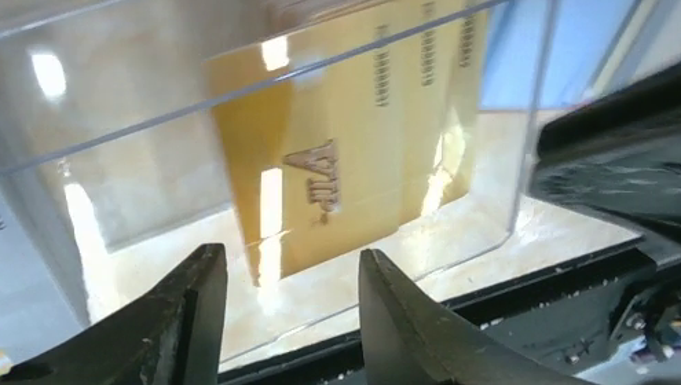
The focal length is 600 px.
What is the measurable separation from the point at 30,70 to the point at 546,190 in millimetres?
148

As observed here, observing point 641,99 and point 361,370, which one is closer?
point 641,99

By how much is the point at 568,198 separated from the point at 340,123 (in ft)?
0.22

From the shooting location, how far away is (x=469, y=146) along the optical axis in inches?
7.89

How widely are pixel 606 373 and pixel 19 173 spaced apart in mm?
516

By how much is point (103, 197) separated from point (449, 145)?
116 millimetres

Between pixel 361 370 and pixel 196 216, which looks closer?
pixel 196 216

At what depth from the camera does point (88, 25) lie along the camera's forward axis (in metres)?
0.16

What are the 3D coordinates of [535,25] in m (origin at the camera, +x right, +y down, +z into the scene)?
(0.071, -0.062, 0.225)

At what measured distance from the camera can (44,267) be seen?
15.1 centimetres

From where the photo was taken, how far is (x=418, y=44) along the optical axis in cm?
16.2

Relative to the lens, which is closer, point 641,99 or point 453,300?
point 641,99

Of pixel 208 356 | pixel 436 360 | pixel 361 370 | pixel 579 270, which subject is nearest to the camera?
pixel 436 360

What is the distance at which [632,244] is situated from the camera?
411mm

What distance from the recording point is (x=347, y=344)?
12.95 inches

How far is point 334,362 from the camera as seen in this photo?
33.5cm

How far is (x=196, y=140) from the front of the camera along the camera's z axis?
200mm

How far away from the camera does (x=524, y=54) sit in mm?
232

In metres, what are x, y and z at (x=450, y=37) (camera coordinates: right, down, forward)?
(0.030, -0.043, 0.167)

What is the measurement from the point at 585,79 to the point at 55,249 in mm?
218

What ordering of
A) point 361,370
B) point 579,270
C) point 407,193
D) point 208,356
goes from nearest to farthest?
point 208,356
point 407,193
point 361,370
point 579,270

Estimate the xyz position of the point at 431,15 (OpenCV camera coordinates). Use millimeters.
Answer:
(23, -46, 158)

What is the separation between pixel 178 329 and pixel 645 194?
12.5 cm
